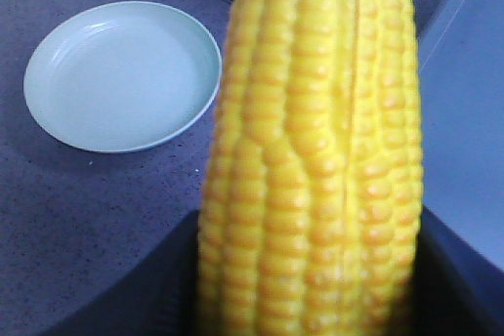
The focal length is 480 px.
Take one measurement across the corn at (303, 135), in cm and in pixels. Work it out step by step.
Physical size ≈ 4.3 cm
Endpoints: (215, 132), (420, 141)
Size in pixels = √((420 − 215)² + (141 − 132)²) = 205 px
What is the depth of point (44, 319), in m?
0.403
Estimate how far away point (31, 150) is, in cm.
48.6
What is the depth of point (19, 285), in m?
0.416
